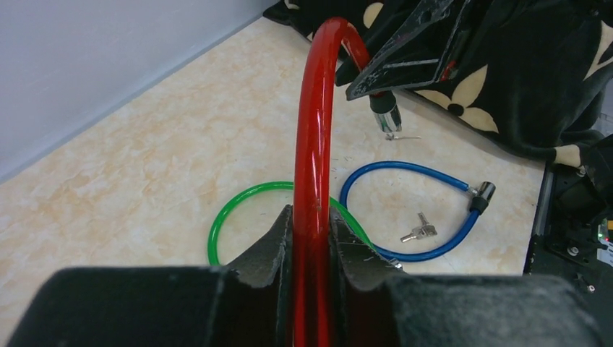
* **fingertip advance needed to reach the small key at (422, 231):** 154 mm
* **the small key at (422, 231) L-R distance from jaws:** right 166 mm
